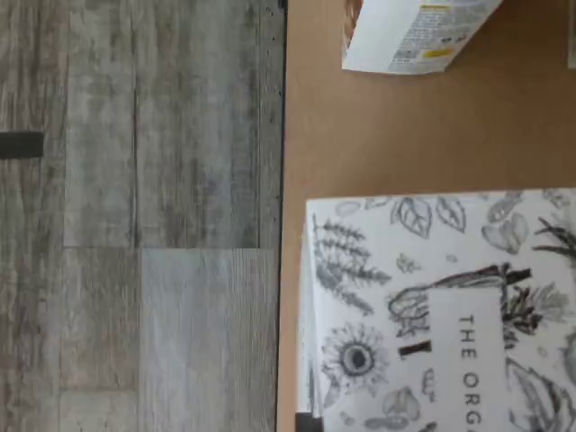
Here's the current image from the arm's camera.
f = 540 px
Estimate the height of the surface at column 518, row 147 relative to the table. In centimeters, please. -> about 0.0 cm
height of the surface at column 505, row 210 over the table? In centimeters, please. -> about 17.8 cm
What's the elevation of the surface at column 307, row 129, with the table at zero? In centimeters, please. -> about 0.0 cm
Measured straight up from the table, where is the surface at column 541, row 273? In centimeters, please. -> about 18.0 cm
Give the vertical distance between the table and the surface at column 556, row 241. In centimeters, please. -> about 17.9 cm
